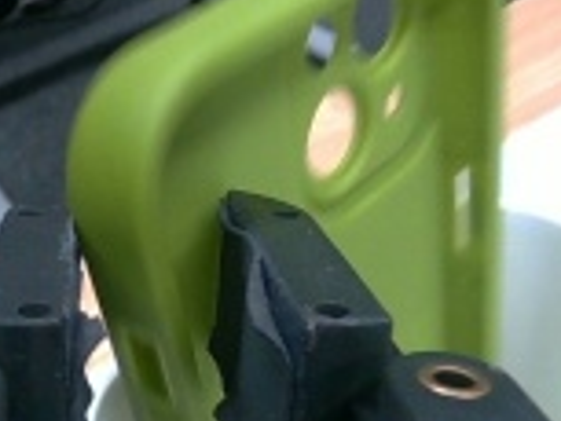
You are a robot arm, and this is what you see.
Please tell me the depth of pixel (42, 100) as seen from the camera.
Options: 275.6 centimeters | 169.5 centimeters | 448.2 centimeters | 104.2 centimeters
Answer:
169.5 centimeters
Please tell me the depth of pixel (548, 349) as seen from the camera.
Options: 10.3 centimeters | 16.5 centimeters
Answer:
16.5 centimeters
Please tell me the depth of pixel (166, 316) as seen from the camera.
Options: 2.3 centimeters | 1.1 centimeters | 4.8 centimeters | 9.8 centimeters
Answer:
9.8 centimeters
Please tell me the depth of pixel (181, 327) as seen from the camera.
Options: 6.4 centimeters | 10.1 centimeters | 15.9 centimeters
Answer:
10.1 centimeters
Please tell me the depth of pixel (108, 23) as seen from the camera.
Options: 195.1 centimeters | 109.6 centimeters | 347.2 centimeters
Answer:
195.1 centimeters
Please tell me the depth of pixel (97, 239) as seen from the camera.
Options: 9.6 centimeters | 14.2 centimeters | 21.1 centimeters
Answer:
9.6 centimeters
